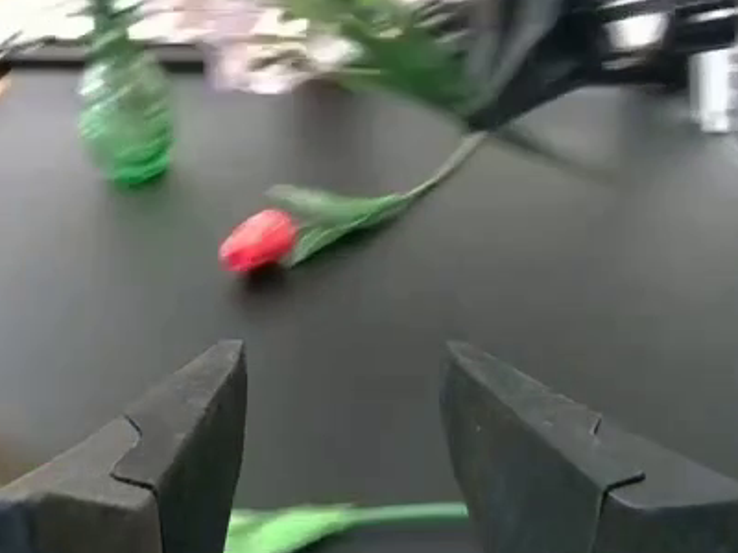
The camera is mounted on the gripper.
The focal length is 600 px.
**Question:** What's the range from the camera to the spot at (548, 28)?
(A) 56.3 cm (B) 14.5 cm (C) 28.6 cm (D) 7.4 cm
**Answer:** C

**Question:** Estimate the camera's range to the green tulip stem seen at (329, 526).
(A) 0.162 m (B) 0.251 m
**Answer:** B

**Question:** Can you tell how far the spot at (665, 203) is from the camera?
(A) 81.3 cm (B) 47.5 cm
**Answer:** B

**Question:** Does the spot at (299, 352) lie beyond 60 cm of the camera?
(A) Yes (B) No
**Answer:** B

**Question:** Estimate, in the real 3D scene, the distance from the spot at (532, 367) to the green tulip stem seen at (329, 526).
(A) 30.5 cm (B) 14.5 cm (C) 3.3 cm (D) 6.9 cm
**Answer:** B

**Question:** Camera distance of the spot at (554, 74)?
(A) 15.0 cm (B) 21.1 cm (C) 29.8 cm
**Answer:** C

